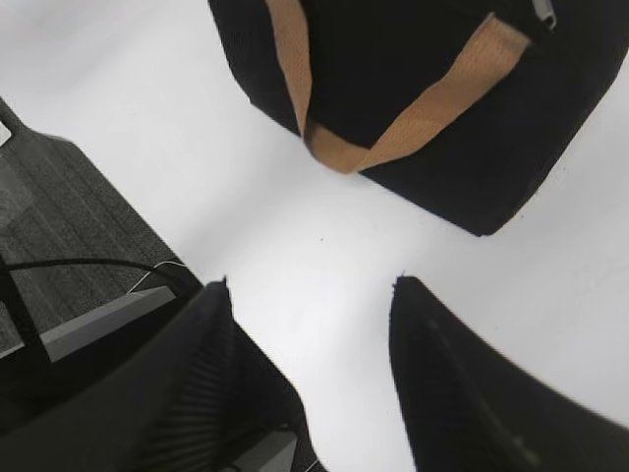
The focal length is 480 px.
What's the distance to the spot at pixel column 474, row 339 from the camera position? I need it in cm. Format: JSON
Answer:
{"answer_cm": 9.0}
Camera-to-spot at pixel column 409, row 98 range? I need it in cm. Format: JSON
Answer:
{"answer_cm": 28.5}
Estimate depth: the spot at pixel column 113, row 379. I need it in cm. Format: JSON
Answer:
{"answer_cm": 7.6}
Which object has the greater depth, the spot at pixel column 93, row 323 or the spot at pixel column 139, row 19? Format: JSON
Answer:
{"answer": "spot at pixel column 93, row 323"}
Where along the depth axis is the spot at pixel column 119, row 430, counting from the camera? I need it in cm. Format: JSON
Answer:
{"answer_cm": 6.2}
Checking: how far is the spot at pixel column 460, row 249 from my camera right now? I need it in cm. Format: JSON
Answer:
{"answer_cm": 37.9}
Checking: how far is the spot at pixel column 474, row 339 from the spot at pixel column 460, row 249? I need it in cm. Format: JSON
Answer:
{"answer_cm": 30.0}
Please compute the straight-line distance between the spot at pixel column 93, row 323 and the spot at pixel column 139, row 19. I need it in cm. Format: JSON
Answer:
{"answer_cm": 38.7}
